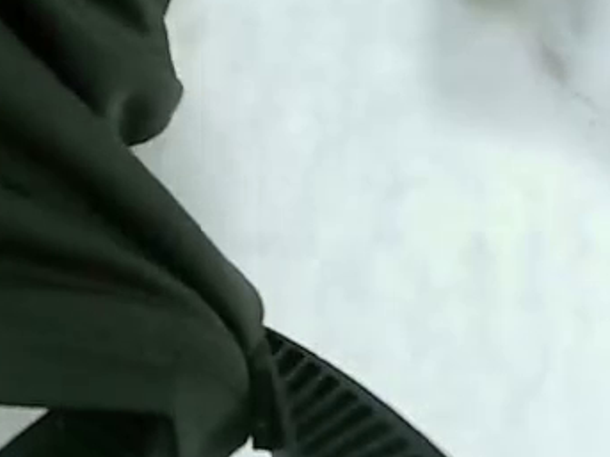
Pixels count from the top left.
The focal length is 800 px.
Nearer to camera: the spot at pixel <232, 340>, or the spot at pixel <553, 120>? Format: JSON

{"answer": "spot at pixel <232, 340>"}

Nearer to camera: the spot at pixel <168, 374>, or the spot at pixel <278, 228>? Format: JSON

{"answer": "spot at pixel <168, 374>"}

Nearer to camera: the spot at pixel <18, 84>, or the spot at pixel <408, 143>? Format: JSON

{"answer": "spot at pixel <18, 84>"}

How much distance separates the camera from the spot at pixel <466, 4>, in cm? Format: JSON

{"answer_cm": 14.3}

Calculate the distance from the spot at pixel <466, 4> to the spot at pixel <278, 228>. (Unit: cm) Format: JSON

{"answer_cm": 5.2}

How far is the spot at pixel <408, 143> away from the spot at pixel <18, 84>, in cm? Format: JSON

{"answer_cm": 6.7}

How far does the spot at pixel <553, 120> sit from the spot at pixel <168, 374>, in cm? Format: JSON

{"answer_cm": 8.3}

